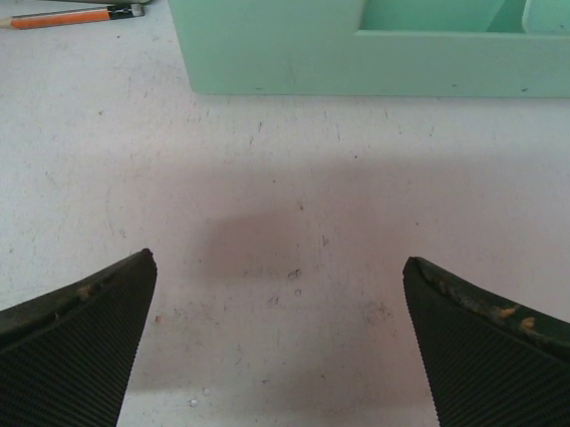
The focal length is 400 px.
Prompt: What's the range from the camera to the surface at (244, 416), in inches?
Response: About 6.1 in.

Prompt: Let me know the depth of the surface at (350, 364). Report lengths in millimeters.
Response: About 165 mm.

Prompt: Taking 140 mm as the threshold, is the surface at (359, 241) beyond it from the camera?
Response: Yes.

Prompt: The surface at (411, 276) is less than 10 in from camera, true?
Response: Yes.

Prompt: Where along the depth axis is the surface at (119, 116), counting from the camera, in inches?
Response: About 8.3 in.

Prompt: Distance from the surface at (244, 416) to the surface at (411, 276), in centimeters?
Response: About 8.8 cm.

